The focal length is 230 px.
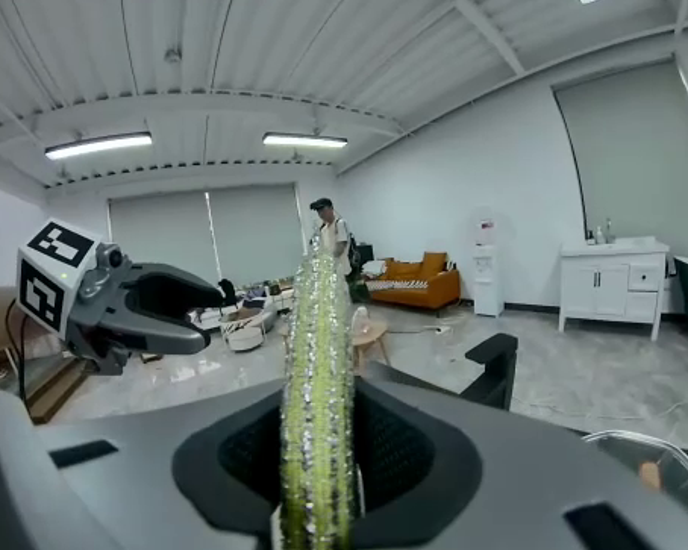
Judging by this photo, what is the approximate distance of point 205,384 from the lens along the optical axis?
2040 mm

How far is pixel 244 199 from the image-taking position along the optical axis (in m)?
4.03

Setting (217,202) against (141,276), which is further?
(217,202)

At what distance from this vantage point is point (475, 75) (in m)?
1.96

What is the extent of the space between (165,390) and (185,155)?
3.25m

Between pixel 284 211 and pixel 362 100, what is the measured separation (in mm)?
2663

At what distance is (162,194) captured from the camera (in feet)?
10.43

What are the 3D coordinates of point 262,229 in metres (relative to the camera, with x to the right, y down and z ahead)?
(-1.590, -0.893, 4.285)

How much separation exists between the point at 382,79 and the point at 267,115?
53.54 inches

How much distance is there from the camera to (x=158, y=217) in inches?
125.01

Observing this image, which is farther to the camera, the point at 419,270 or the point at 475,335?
the point at 419,270

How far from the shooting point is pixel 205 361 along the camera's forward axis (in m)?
2.51

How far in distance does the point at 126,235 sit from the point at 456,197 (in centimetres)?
519.2

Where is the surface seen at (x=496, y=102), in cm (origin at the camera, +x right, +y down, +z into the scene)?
(187.8, -207.3, 209.1)

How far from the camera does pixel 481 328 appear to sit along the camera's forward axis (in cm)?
236.0

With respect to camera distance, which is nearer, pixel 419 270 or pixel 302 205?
pixel 419 270

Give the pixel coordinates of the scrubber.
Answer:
(315, 411)

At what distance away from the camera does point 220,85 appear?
165.2 cm
